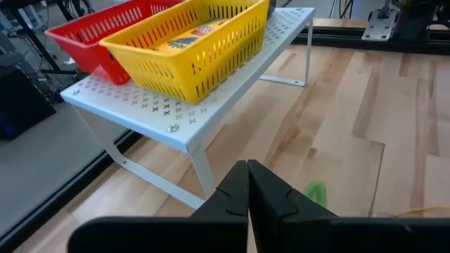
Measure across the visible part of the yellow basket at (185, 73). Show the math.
Actual size ≈ 15.6 cm
Opposite edges: (132, 79), (266, 17)
Apparent size = sqrt((266 - 132)^2 + (79 - 17)^2) = 148 px
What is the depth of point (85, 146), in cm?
178.4
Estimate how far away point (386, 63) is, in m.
0.444
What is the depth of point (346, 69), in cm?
45.5
